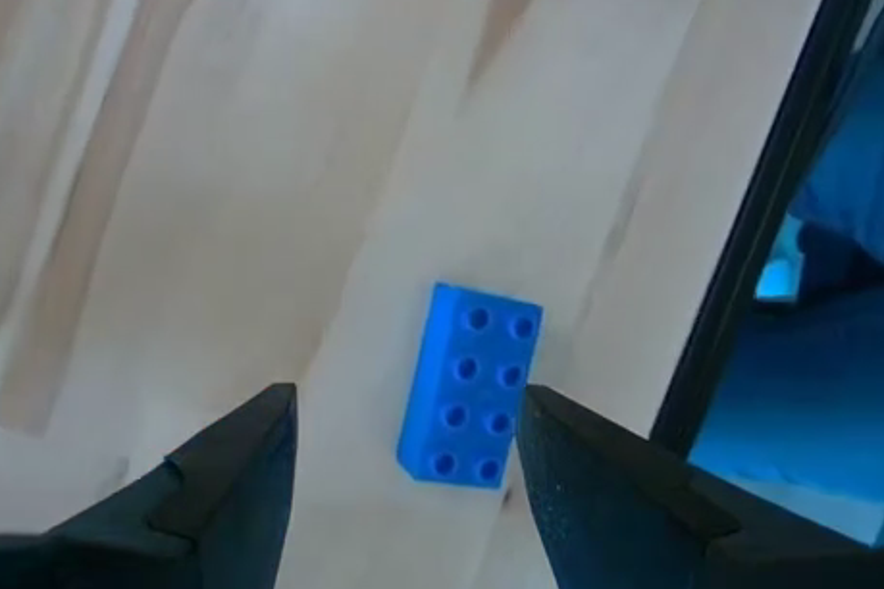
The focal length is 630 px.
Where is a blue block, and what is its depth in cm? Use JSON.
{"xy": [468, 384], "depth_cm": 20.4}
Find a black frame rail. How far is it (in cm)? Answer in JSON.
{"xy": [742, 245], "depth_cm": 24.8}
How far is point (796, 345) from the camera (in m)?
0.561
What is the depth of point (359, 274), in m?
0.211
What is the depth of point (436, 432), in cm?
20.4
